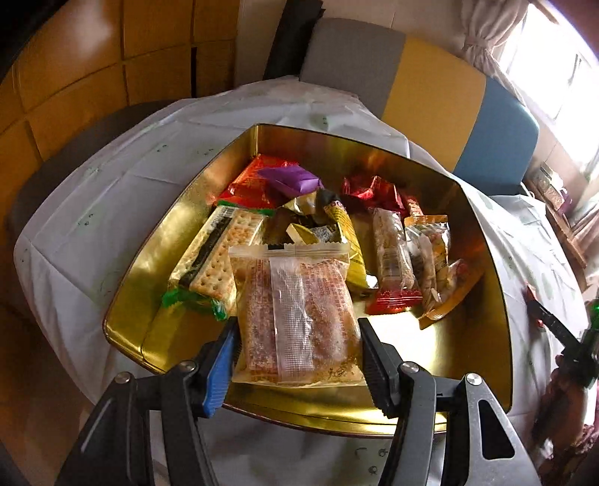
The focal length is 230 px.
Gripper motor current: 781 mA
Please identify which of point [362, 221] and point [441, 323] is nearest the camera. Point [441, 323].
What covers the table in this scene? The table is covered with a whitish cloth or sheet.
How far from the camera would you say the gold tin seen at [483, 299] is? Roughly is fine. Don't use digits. One hundred sixty-one millimetres.
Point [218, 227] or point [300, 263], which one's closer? Point [300, 263].
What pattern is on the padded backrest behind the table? Grey, yellow and blue color blocks
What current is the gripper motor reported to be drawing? The gripper motor is drawing 781 mA.
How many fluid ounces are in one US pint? 16 fluid ounces
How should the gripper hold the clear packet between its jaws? Grip it gently so that the food inside isn't crushed.
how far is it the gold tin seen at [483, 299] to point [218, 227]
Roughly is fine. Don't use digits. Two hundred forty-eight millimetres.
